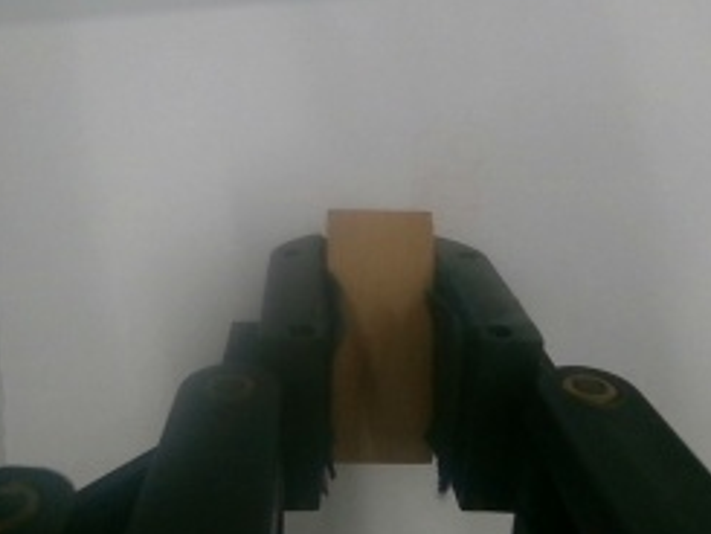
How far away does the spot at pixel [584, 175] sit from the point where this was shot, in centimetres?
The range from the camera to the spot at pixel [584, 175] is 12.4 centimetres.

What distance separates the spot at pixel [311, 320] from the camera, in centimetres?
The range from the camera to the spot at pixel [311, 320] is 7.7 centimetres.

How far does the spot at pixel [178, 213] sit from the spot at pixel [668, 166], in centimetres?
The distance separating the spot at pixel [668, 166] and the spot at pixel [178, 213] is roughly 9.4 centimetres.

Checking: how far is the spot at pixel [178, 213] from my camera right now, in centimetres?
The depth of the spot at pixel [178, 213] is 11.4 centimetres.

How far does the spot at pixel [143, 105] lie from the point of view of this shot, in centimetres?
In this image, the depth of the spot at pixel [143, 105] is roughly 11.5 centimetres.

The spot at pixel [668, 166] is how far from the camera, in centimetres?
The range from the camera to the spot at pixel [668, 166] is 12.6 centimetres.

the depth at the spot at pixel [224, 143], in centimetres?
From the lens, the spot at pixel [224, 143] is about 11.6 centimetres away.

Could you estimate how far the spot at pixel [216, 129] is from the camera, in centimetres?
The camera sees the spot at pixel [216, 129] at a depth of 11.6 centimetres.

